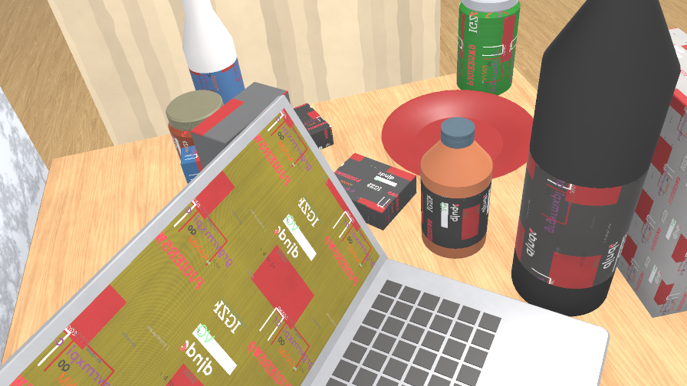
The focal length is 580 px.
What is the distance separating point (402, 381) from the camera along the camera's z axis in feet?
1.56

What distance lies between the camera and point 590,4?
14.55 inches

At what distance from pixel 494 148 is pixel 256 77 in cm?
58.3

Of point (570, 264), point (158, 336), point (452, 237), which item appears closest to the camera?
point (158, 336)

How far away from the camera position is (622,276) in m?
0.55

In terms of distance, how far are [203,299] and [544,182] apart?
269 millimetres

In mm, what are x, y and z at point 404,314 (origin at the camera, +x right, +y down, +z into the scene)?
(55, 110, 524)

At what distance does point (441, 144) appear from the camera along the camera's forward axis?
526 millimetres

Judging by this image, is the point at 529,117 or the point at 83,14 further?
the point at 83,14

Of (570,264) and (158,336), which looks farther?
(570,264)

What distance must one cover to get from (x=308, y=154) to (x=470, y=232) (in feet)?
0.58

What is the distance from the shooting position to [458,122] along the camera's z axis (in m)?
0.52

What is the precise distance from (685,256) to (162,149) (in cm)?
61.3

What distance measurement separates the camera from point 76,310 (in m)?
0.35

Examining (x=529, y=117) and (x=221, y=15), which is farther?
(x=221, y=15)

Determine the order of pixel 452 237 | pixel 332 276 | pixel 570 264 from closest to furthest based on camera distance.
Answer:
pixel 570 264, pixel 332 276, pixel 452 237

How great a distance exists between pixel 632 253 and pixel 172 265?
399 millimetres

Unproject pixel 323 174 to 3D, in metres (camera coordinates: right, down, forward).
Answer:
(-0.018, -0.017, 0.523)

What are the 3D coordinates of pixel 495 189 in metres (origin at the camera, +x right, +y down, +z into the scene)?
(0.172, -0.004, 0.653)

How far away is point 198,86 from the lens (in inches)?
27.64

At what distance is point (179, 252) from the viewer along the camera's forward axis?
1.331 ft

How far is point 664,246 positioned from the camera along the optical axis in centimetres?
47.2

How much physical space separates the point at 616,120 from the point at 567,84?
3.9 centimetres
